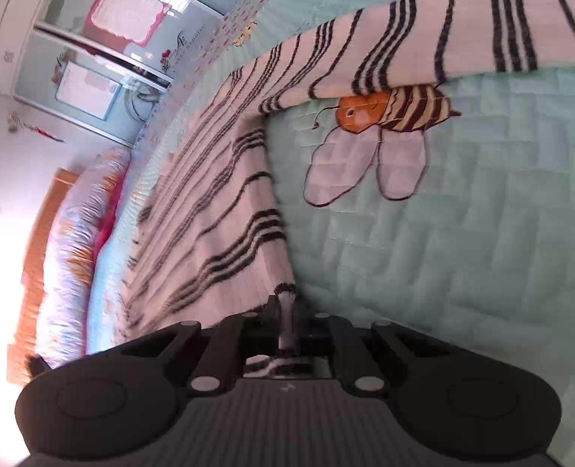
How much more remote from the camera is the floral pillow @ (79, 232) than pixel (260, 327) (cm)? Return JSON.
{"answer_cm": 93}
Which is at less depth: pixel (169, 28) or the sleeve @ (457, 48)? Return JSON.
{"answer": "sleeve @ (457, 48)"}
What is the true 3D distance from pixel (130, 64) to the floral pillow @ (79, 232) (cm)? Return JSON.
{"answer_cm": 161}
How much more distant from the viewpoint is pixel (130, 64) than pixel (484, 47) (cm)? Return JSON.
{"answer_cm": 164}
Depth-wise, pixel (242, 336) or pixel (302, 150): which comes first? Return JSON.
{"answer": "pixel (242, 336)"}
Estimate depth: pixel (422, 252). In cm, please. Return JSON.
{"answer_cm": 11}
